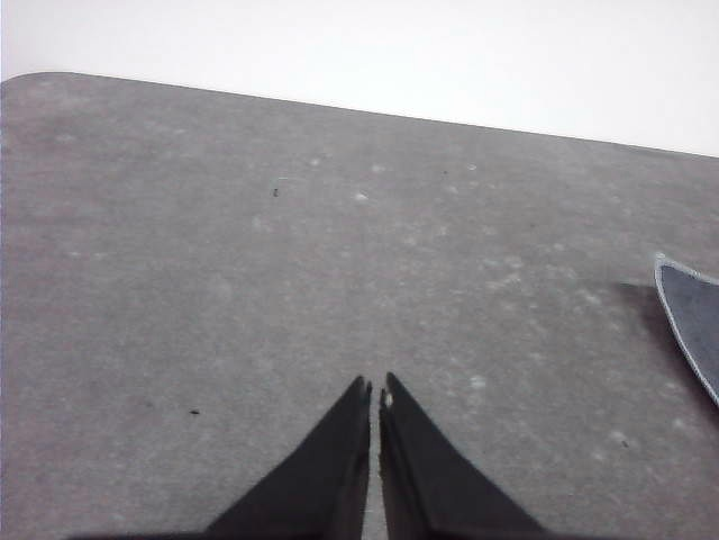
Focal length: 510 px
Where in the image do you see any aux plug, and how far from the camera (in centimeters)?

Can't see any aux plug

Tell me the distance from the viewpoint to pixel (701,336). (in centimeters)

36.1

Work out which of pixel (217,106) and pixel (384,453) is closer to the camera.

pixel (384,453)

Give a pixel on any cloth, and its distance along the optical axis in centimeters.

(694,315), 38.1 cm

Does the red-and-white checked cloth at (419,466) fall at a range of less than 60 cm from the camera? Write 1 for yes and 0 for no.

Not in view

